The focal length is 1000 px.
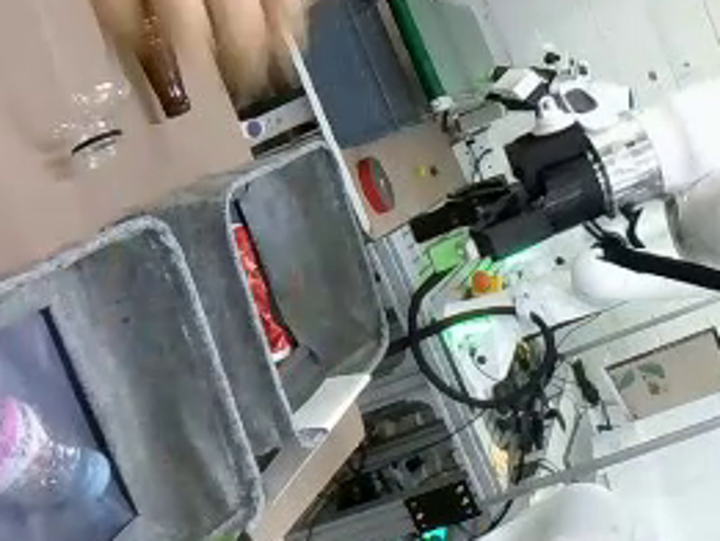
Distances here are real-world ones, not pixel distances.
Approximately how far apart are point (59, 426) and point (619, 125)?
521mm

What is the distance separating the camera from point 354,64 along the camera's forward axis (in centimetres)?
193.1

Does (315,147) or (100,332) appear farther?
(315,147)

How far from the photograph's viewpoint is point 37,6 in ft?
2.62

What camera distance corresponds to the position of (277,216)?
1.01 m

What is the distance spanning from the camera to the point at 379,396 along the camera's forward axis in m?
2.07

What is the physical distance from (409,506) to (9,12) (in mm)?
1661

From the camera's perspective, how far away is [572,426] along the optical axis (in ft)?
7.68

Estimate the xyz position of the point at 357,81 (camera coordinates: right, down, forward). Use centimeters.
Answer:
(-0.9, -36.9, 193.5)

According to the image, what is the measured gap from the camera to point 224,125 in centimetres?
106.3

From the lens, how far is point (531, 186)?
2.736 ft

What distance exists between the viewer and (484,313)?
78.74 inches

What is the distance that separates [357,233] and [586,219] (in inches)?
10.25

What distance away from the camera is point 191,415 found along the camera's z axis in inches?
27.09

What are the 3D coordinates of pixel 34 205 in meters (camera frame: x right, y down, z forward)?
(-0.241, -0.049, 0.714)

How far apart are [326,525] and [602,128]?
1585 mm

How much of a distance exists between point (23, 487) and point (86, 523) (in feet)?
0.31

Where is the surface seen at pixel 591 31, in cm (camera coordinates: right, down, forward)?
(74.4, -78.8, 315.4)

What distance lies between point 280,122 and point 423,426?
736 millimetres
